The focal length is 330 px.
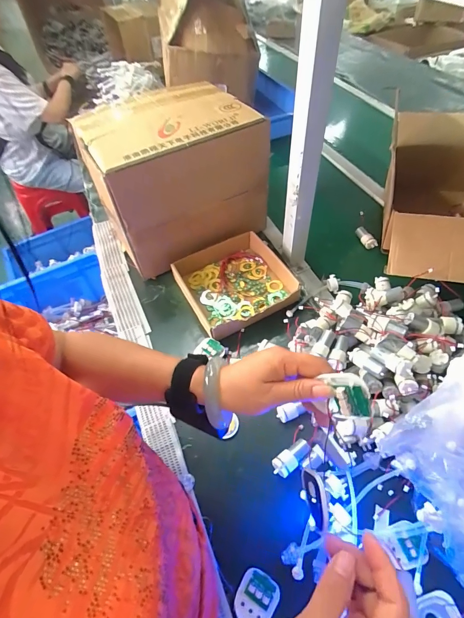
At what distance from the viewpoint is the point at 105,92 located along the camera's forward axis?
1269mm

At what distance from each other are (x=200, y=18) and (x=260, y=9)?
1338 mm

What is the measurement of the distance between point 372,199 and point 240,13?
0.755 m

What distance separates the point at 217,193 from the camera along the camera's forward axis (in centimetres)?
72.1

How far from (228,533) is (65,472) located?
1.208ft

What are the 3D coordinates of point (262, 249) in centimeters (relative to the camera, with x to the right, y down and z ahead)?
(7.2, -13.9, 78.1)

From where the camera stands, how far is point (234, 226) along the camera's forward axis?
0.799 meters

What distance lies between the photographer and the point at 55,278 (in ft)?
3.017

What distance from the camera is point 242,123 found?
2.094 feet

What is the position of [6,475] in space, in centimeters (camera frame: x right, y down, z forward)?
(-13.8, 10.2, 20.3)

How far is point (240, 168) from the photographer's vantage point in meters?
0.687

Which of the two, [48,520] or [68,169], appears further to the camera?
[68,169]

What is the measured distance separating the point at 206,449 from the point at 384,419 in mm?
291

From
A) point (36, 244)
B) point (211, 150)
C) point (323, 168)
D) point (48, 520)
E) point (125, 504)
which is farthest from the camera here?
point (36, 244)

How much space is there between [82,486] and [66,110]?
1.746 m

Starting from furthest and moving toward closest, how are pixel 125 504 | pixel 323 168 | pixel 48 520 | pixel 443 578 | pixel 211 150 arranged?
pixel 323 168
pixel 211 150
pixel 443 578
pixel 125 504
pixel 48 520

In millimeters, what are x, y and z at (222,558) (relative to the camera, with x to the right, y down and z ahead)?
(-14, 357, 475)

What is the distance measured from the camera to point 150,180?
24.02 inches

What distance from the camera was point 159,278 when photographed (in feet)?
2.580

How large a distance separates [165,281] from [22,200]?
1.343m

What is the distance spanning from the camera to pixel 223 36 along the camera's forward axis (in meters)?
1.075

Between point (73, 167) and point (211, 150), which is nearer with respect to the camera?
point (211, 150)

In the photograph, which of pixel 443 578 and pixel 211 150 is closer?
pixel 443 578
